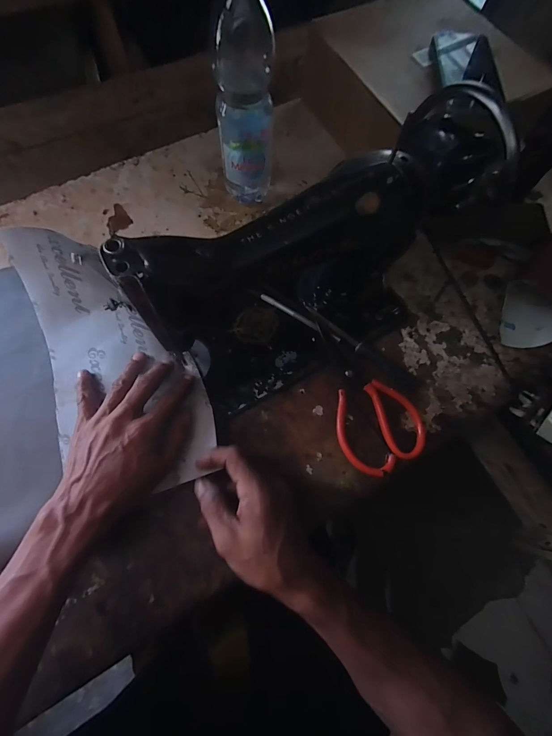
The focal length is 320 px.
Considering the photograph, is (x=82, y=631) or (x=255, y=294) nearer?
(x=82, y=631)

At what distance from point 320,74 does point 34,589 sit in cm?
69.6

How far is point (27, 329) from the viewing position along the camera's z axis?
378 mm

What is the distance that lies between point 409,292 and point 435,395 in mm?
146

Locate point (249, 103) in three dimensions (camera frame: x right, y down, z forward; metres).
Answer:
(-0.030, -0.299, 0.361)

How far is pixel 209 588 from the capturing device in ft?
1.029

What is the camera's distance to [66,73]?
1.703 ft

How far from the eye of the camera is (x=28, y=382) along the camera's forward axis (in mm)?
358

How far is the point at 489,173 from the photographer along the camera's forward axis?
0.864 ft

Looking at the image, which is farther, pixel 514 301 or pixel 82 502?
pixel 514 301

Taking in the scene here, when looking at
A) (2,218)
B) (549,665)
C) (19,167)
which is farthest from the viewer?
(549,665)

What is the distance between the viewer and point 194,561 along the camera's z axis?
32.2 centimetres

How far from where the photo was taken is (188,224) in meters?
0.459

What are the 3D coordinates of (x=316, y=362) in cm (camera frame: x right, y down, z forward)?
(5.1, -0.6, 40.2)

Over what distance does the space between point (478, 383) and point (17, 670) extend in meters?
0.524

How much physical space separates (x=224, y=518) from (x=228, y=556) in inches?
1.18

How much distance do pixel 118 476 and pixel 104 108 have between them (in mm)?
618

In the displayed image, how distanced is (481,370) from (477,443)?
0.476ft

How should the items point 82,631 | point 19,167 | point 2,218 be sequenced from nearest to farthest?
point 82,631 < point 2,218 < point 19,167

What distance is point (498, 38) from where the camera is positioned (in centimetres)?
46.0

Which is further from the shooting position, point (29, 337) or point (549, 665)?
point (549, 665)

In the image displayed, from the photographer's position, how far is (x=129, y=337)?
379 millimetres

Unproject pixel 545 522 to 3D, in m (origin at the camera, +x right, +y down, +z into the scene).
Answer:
(0.387, 0.222, 0.459)
